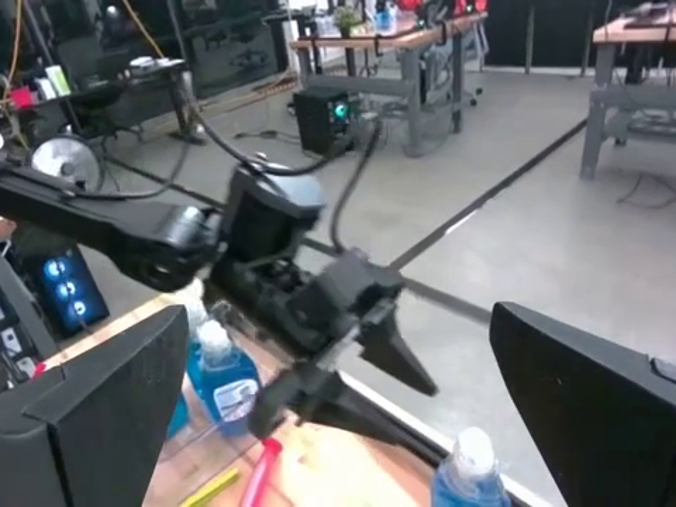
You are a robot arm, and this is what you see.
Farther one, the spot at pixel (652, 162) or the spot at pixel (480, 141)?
the spot at pixel (480, 141)
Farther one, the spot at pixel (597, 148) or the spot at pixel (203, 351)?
the spot at pixel (597, 148)
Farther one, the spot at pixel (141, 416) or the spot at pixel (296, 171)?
the spot at pixel (296, 171)
